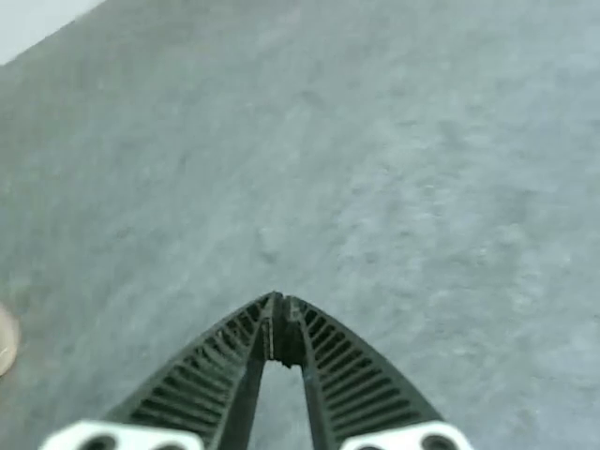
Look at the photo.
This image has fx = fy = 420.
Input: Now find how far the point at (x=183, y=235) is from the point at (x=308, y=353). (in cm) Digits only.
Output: 16.5
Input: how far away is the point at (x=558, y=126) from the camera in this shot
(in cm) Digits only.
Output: 23.0
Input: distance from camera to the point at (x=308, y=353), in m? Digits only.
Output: 0.100
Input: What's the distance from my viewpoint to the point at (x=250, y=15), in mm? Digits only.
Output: 325
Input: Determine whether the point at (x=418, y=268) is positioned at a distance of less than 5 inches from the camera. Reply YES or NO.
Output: NO
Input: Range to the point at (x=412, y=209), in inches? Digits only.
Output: 8.8
